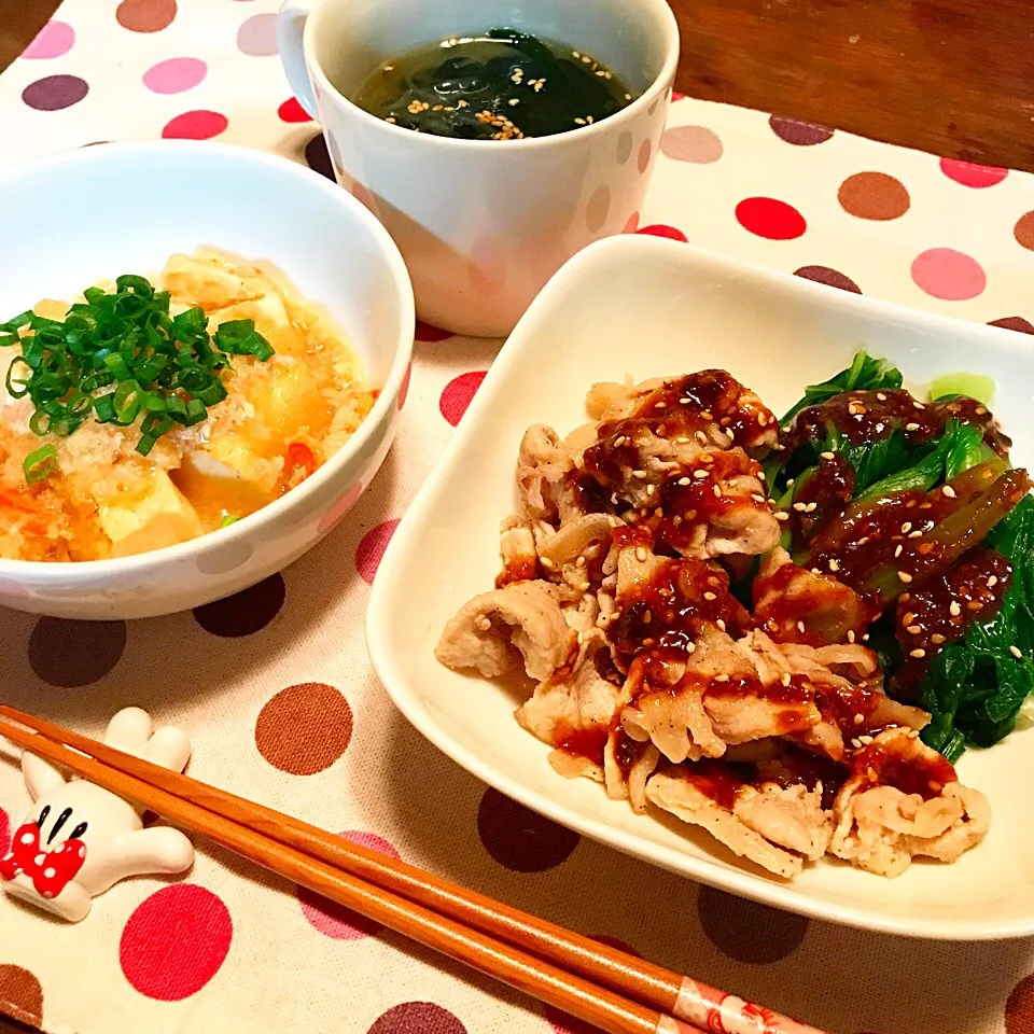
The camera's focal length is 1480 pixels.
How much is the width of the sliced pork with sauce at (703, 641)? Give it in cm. roughly 9.3 cm
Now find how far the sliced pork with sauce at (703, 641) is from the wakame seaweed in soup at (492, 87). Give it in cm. roughly 19.5 cm
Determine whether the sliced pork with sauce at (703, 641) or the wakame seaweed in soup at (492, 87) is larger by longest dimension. the sliced pork with sauce
